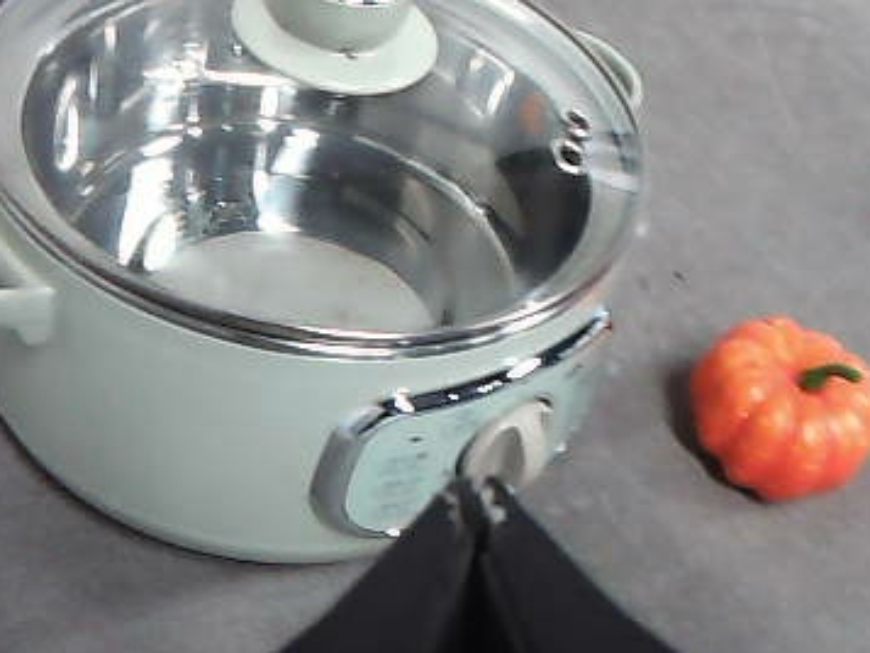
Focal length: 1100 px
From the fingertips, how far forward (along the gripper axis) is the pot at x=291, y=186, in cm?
38.7 cm
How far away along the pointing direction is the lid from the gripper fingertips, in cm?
37.7 cm
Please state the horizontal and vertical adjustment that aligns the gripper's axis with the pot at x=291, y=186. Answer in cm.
Left: 8.5 cm, then down: 6.3 cm
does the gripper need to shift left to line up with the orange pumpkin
No
